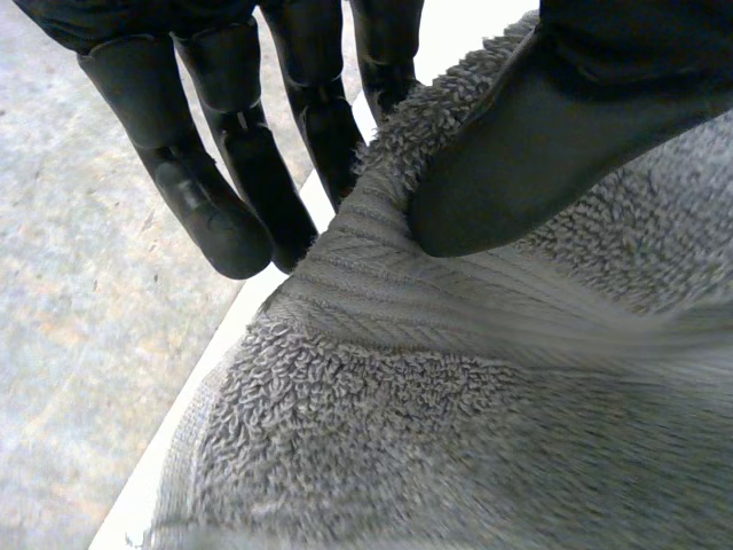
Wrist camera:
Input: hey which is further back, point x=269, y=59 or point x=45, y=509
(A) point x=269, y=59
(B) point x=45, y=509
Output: A
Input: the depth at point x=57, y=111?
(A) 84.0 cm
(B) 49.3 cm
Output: B
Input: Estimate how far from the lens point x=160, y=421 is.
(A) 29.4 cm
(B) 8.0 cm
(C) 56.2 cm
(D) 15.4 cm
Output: C
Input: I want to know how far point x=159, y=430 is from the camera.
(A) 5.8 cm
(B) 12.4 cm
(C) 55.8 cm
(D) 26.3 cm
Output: C
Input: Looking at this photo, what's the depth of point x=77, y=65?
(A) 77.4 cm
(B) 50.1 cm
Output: B
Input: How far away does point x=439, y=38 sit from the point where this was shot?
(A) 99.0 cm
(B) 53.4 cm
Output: B
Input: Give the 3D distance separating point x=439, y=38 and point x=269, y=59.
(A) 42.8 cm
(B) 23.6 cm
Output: B
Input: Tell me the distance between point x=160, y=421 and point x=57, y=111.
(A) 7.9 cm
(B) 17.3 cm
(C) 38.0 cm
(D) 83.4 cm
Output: C
